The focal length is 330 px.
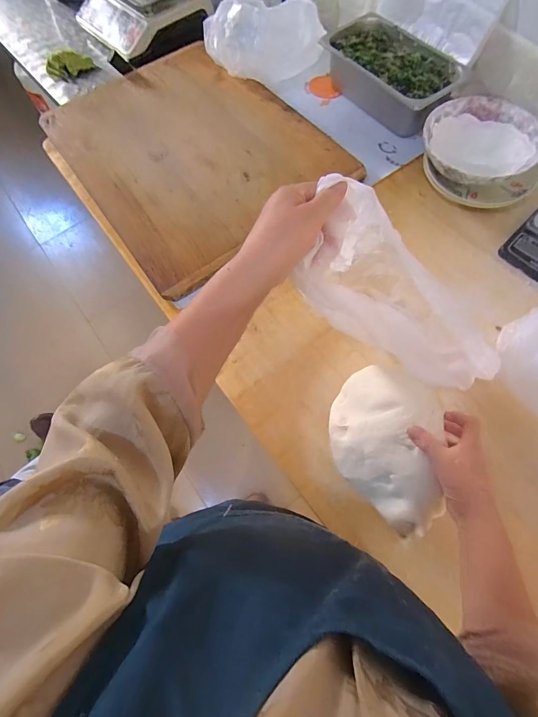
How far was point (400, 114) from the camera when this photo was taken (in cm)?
72.4

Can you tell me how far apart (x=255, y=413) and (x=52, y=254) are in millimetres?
1581

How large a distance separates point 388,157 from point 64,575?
0.847 meters

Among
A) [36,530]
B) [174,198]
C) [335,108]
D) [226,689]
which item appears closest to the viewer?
[226,689]

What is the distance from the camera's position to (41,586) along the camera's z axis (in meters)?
0.171

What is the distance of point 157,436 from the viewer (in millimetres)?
259

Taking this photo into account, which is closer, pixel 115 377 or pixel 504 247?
pixel 115 377

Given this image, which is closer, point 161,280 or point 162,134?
point 161,280

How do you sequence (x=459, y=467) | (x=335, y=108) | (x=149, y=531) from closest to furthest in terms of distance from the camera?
(x=149, y=531) < (x=459, y=467) < (x=335, y=108)

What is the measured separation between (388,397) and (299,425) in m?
0.154

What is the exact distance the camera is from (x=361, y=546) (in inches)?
18.68

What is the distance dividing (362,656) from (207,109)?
952 millimetres

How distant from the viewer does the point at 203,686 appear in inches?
6.38

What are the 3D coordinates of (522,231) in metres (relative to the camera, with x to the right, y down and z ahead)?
(0.466, -0.233, 0.613)

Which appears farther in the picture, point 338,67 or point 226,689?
point 338,67

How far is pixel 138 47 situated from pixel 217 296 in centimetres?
104.2

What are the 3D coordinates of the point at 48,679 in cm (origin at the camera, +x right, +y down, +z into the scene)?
(-9.4, 13.7, 14.3)

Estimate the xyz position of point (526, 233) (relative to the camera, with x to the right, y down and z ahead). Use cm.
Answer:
(47.1, -22.8, 61.0)

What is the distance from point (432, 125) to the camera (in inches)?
25.27

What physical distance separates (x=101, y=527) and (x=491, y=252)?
724 mm

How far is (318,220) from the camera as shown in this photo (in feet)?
1.019

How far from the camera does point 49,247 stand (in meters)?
1.627

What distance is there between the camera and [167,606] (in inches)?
7.41
